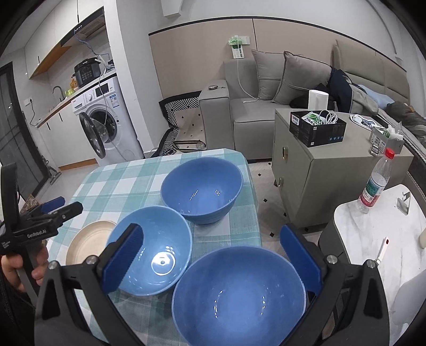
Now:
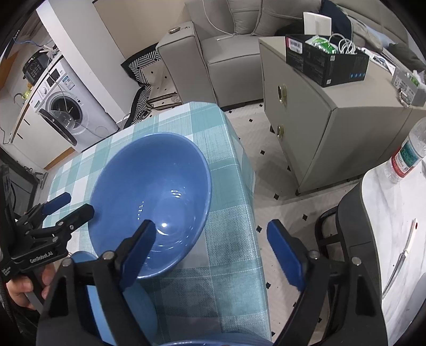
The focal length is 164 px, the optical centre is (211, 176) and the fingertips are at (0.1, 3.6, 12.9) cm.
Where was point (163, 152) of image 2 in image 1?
[210, 169]
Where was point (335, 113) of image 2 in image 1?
[313, 163]
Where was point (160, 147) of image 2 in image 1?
[209, 165]
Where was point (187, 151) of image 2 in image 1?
[229, 167]
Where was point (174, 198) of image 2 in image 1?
[213, 194]
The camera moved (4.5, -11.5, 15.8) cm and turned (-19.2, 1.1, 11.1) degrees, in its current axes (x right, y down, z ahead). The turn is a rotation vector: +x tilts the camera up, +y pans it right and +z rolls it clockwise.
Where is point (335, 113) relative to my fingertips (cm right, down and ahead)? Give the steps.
In image 1: (313, 163)
Lens distortion: too large to triangulate
Depth by eye ≈ 20.5 cm
Right of the camera ≈ 21.2 cm
Down from the camera ≈ -10.8 cm
Offset = (right, down, depth) − fingertips = (21.2, -10.8, 20.5) − (0.1, 3.6, 12.9) = (21.1, -14.4, 7.6) cm
Is that point where the fingertips would close? no
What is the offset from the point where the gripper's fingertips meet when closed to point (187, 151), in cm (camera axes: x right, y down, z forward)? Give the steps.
In image 1: (229, 167)
Lens distortion: small
With the camera's turn undone = (229, 167) rotated by (19.2, -1.1, -11.1) degrees = (219, 106)
Disparity in y = 106 − 151 = -45 px
Pixels from centre = 106 − 176 = -70 px
Depth = (focal length × move down − pixels from centre × move ahead) / disparity = (164 × (-11.5) − (-70) × 15.8) / (-45) = (-1886 − (-1106)) / (-45) = -780 / (-45) = 17.3 cm
Right of the camera = (x − centre x) × depth / focal length = (187 − 211) × 17.3 / 164 = -2.5 cm
Down from the camera = (y − centre y) × depth / focal length = (151 − 176) × 17.3 / 164 = -2.6 cm
Offset = (right, down, depth) − fingertips = (-2.5, -2.6, 17.3) − (0.1, 3.6, 12.9) = (-2.6, -6.2, 4.4) cm
Is that point where the fingertips would close? no
